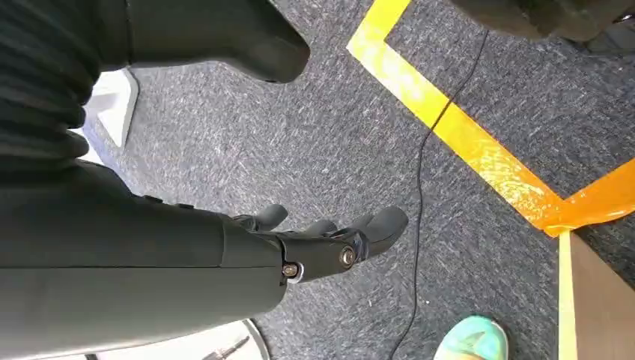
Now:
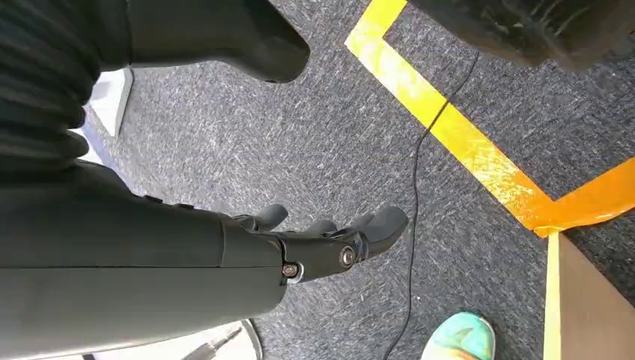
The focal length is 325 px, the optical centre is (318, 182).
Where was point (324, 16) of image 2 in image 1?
[326, 22]
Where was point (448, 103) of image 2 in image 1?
[451, 103]
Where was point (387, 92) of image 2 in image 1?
[390, 95]
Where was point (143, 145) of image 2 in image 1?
[149, 155]
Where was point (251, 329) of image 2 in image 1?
[258, 337]
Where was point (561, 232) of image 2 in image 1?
[572, 231]
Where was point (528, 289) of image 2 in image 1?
[540, 290]
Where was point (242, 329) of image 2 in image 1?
[249, 338]
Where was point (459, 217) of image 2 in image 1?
[466, 218]
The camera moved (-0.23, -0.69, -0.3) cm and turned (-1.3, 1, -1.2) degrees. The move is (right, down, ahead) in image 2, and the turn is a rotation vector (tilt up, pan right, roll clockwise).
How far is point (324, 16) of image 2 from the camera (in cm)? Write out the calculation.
Match in image 1: (326, 22)
Lens distortion: small
Corrected for the turn = (326, 22) rotated by (1.3, -1, 1.2) degrees = (324, 13)
Shift in y = 13 − 16 = -3 px, too small to triangulate
Estimated depth ≈ 73.8 cm
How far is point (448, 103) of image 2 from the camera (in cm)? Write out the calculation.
Match in image 1: (451, 103)
Lens distortion: small
Corrected for the turn = (451, 103) rotated by (1.3, -1, 1.2) degrees = (447, 98)
Shift in y = 98 − 103 = -5 px, too small to triangulate
Estimated depth ≈ 63.2 cm
